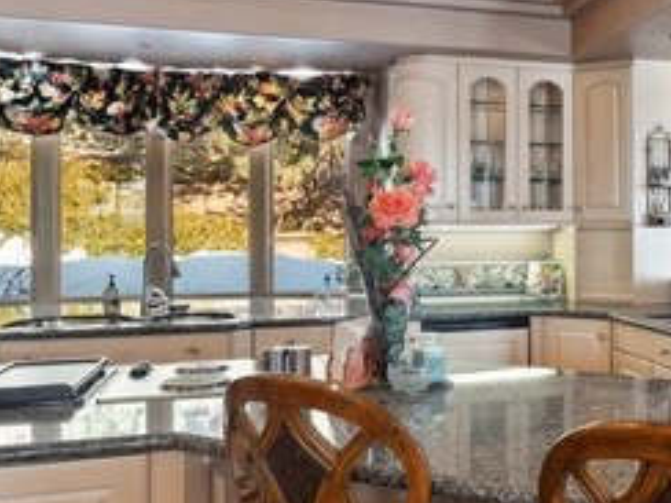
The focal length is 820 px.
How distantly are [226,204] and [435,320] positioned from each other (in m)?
1.80

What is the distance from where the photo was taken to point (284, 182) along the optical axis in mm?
5610

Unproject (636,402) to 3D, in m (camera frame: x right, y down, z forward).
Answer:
(0.75, 0.38, 1.92)

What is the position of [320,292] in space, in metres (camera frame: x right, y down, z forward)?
(-0.06, 0.28, 5.64)

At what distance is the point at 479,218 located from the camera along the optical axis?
4.78 metres

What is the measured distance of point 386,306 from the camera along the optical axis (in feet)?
7.31

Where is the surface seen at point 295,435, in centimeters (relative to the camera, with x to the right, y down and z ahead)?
(-6, 33, 149)

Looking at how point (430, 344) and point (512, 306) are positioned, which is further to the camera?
point (512, 306)

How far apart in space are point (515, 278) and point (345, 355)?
305 cm

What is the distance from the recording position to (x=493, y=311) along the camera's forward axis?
4.59 metres

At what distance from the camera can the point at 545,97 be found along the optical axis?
4.76m

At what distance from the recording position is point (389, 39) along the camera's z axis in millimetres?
4507

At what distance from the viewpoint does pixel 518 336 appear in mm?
4514

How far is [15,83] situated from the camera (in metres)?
5.02

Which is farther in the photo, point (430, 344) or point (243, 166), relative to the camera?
point (243, 166)

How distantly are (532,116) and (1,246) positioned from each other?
323 centimetres

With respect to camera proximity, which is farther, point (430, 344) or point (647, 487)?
point (430, 344)

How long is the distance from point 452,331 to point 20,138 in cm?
286

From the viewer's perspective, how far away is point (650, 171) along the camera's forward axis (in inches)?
180

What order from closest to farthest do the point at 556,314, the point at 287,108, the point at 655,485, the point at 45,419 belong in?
the point at 655,485
the point at 45,419
the point at 556,314
the point at 287,108

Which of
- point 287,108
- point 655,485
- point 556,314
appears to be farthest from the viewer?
point 287,108

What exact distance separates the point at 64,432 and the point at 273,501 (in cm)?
64

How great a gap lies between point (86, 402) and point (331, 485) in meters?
1.05
